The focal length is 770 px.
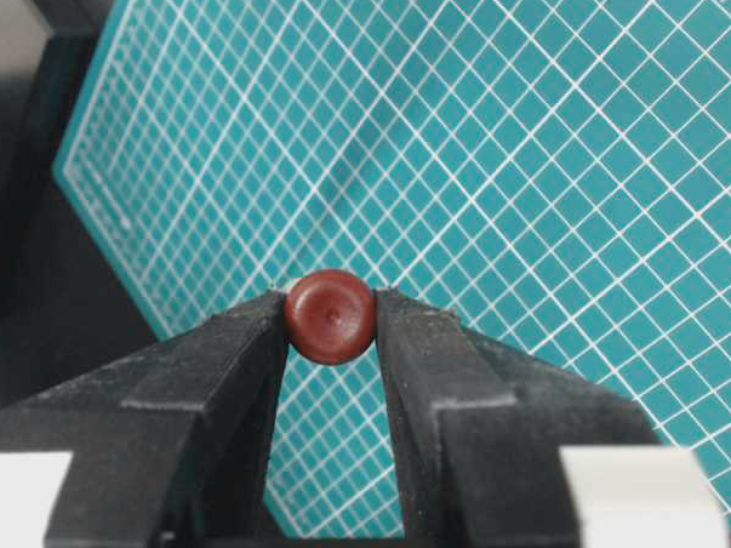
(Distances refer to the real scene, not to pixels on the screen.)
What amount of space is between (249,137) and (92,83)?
0.382 ft

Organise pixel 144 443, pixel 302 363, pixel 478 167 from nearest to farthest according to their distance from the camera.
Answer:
1. pixel 144 443
2. pixel 478 167
3. pixel 302 363

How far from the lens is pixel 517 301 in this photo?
0.840ft

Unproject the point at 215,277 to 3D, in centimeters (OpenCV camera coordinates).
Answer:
(-7.0, 0.1, 35.7)

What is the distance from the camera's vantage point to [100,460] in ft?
0.227

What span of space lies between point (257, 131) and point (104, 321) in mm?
179

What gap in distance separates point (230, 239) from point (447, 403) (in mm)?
276

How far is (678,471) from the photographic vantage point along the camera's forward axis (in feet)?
0.221

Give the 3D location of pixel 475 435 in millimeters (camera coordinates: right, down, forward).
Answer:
(10, 15, 73)

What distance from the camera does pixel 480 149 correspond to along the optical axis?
25.2 cm

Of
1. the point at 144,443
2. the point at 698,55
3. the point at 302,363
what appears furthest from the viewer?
the point at 302,363

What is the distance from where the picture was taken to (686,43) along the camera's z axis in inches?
8.06

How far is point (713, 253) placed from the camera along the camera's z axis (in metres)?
0.212

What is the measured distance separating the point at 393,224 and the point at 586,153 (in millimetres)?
78

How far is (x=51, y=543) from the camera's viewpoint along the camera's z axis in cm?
6.0

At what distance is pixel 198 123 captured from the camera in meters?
0.340

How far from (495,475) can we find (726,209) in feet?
0.551

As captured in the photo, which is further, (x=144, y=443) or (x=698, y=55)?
(x=698, y=55)

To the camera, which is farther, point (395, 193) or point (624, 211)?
point (395, 193)

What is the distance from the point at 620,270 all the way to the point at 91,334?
322 millimetres

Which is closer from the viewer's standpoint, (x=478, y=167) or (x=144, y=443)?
(x=144, y=443)

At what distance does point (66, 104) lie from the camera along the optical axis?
0.407m

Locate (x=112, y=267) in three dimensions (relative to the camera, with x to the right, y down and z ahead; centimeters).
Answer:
(-13.8, -0.4, 41.8)
